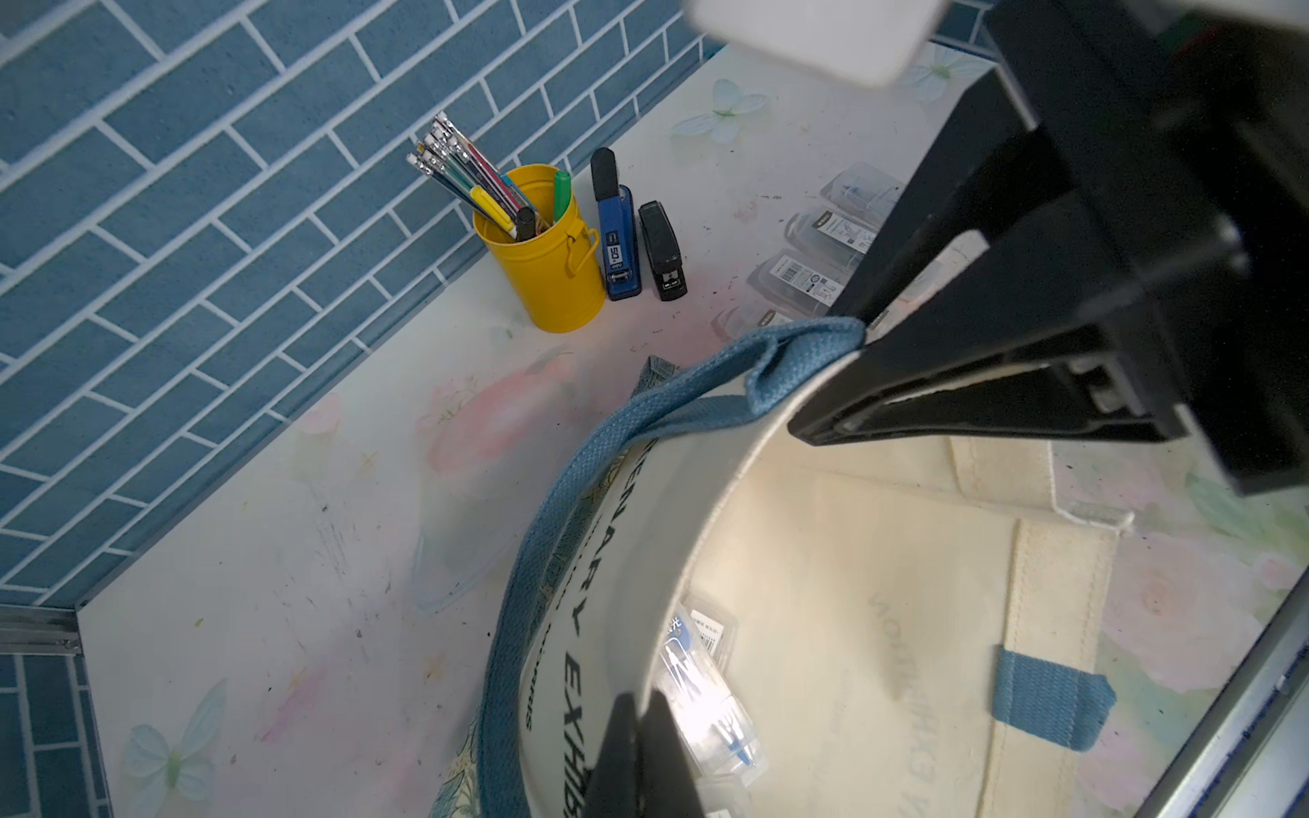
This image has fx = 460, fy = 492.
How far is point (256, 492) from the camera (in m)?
0.499
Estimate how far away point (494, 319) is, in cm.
51.9
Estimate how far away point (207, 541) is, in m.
0.487
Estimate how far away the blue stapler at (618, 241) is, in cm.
47.8
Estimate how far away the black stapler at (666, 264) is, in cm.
46.9
